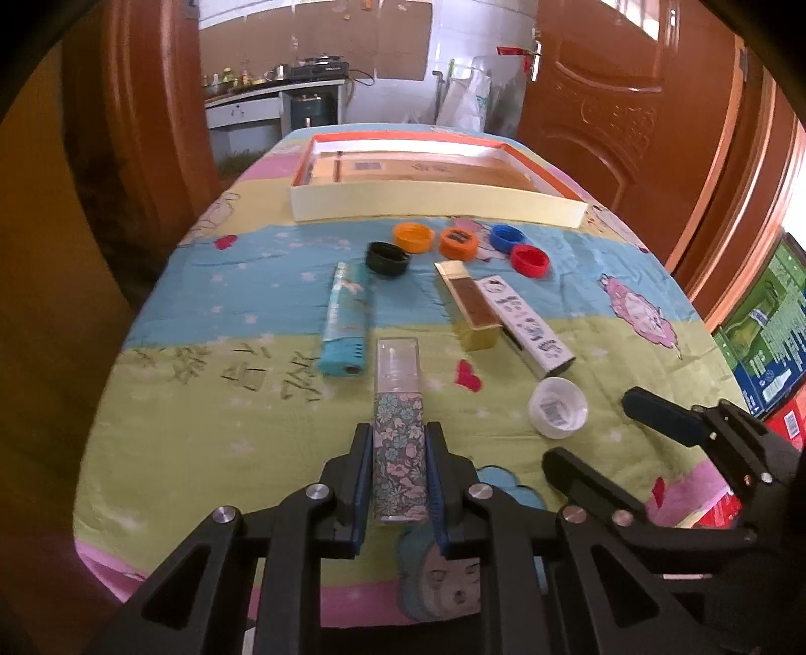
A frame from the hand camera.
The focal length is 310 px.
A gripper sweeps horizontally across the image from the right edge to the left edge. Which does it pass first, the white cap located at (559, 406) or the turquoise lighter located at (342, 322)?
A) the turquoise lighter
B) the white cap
B
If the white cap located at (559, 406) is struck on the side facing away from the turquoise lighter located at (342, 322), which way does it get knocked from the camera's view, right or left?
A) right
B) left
B
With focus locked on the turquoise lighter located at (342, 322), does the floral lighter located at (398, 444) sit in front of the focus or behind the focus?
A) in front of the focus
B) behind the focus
A
